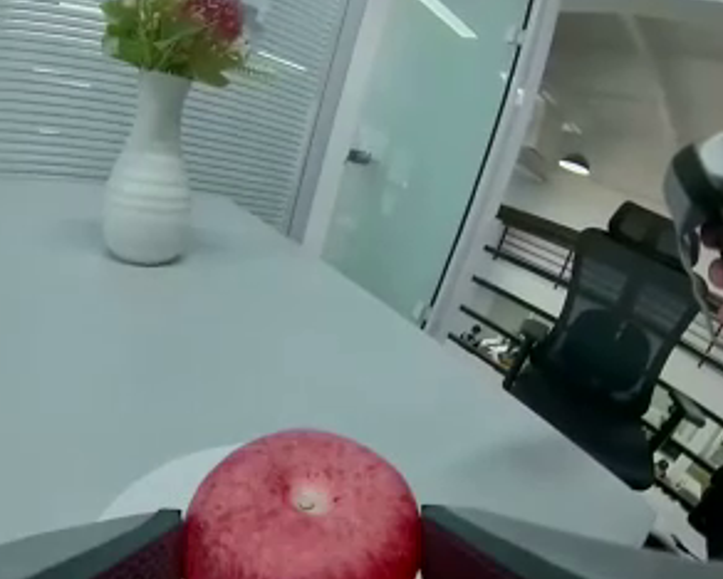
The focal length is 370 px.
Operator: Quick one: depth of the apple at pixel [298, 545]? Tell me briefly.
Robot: The distance from the camera to the apple at pixel [298, 545] is 68 millimeters.
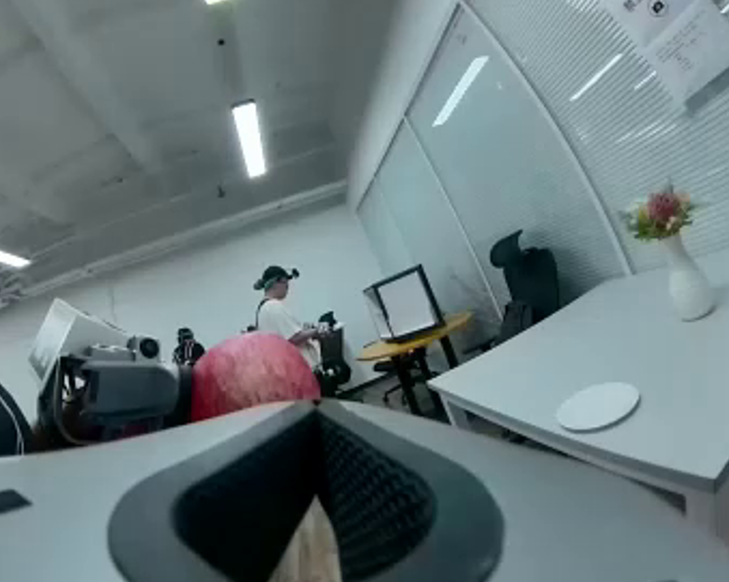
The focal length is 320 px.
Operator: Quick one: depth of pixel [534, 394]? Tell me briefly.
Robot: The distance from the camera to pixel [534, 394] is 767 millimeters.
